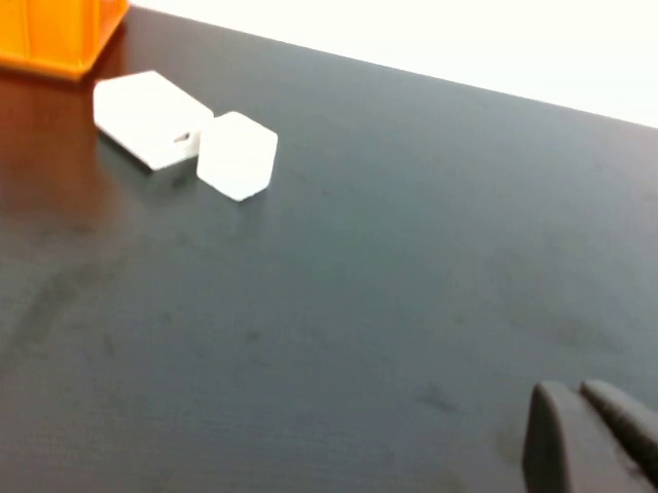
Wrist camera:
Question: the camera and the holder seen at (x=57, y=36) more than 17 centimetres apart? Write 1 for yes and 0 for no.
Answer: 1

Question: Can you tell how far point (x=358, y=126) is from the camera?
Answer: 45.9 centimetres

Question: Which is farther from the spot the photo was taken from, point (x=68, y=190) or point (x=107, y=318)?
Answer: Point (x=68, y=190)

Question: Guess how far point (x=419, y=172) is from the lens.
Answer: 42.8 centimetres

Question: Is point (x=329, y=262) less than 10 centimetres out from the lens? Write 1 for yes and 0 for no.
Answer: 0

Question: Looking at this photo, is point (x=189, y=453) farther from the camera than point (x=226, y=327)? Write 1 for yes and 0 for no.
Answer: 0

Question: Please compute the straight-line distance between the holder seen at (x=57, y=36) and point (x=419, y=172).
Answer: 24.9 centimetres

